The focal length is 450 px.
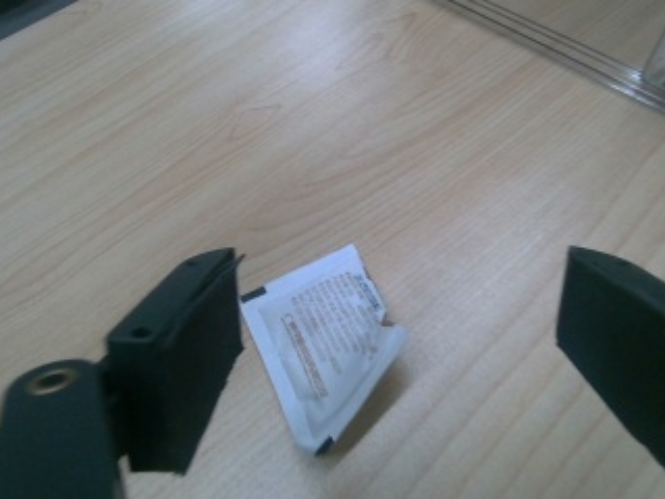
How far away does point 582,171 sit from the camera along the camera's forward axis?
0.19 meters

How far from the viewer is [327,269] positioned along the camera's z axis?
0.18 meters

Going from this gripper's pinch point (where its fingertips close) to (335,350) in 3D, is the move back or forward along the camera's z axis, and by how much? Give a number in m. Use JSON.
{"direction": "forward", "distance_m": 0.041}

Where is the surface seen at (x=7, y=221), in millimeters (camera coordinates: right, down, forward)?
(-151, -13, 214)

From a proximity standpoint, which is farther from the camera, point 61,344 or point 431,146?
point 431,146

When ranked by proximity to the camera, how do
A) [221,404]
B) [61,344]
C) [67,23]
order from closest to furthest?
[221,404] → [61,344] → [67,23]

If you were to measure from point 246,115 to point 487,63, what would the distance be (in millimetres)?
126

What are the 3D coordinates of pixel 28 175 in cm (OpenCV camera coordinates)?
(-15.0, -3.7, 22.8)

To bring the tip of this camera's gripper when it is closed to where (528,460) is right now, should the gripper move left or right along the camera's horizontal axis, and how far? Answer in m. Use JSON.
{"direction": "right", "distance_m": 0.046}

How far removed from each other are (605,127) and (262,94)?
166 mm

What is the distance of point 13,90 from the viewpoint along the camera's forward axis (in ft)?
0.87

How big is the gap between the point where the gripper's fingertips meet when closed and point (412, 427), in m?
0.06

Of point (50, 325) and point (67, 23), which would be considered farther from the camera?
point (67, 23)

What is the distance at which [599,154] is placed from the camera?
0.622 feet

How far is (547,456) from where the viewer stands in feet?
0.45

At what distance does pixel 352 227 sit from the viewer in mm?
188

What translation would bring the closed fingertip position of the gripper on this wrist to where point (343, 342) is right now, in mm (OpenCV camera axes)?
(-10, 24, 42)

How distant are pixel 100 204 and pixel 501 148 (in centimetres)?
18.5

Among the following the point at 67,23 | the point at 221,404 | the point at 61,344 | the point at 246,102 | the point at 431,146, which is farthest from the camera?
the point at 67,23

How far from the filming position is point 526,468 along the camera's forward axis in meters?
0.14

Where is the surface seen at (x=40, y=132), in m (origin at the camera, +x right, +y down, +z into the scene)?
(-0.155, -0.062, 0.244)

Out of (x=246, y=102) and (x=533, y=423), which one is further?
(x=246, y=102)

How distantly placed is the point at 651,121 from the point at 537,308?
111 millimetres

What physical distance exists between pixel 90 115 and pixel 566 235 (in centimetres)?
24.2

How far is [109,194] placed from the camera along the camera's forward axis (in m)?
0.21

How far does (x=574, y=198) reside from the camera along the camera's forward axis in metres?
0.18

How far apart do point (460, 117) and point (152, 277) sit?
0.15m
